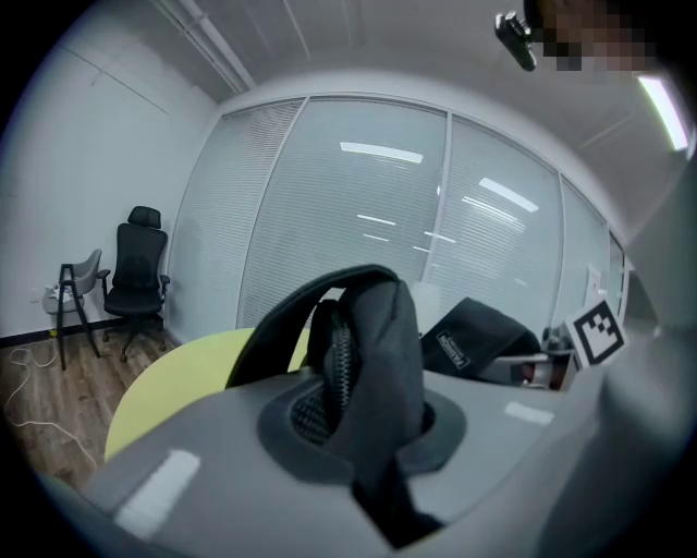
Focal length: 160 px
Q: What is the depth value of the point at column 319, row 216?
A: 92.2 centimetres
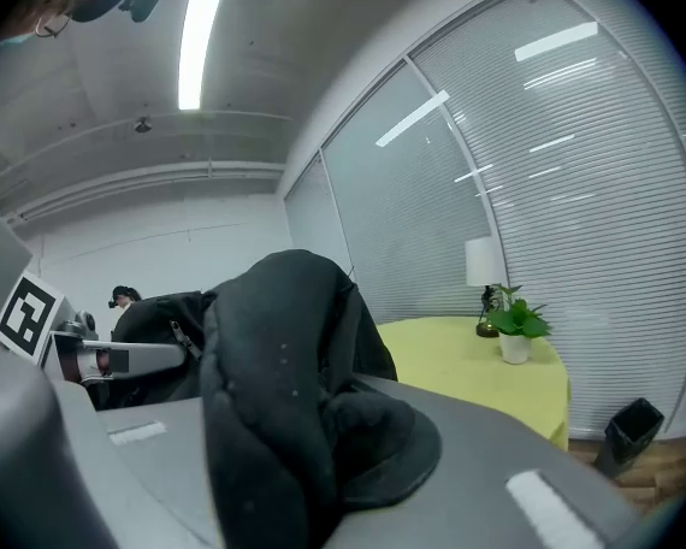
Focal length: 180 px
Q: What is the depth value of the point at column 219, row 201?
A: 222.2 centimetres
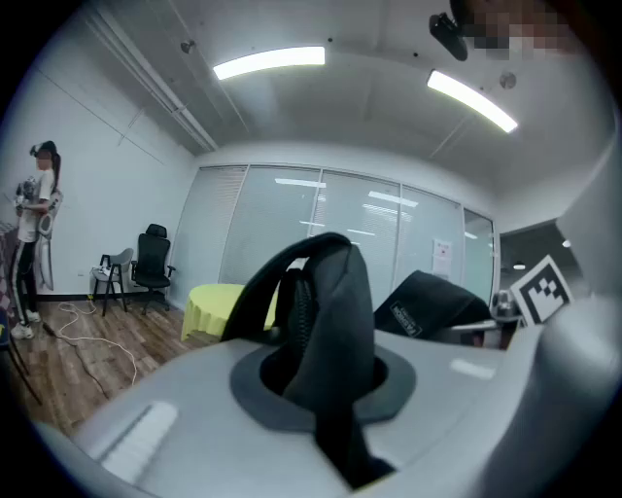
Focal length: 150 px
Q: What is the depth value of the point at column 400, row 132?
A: 191.2 centimetres
